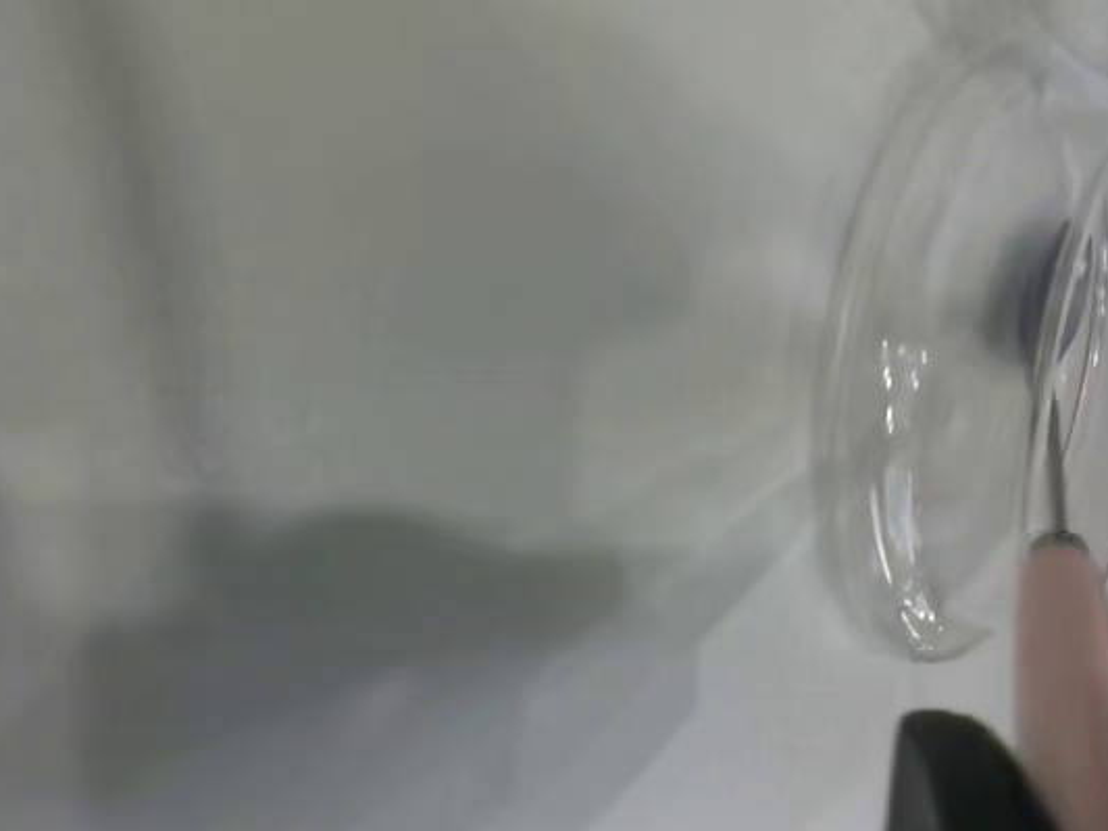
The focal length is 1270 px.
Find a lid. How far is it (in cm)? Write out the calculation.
Position in the image: (1017, 271)
Edges: (947, 657), (1056, 93)
Size in pixels = sqrt((1056 - 947)**2 + (657 - 93)**2) = 574 px
True size ~ 9.6 cm
Distance from the camera = focal length * true size / size in pixels = 1270 * 9.6 / 574 = 21.2 cm
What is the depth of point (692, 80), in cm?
13.7
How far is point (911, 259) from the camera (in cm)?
17.7
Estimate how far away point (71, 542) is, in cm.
10.0
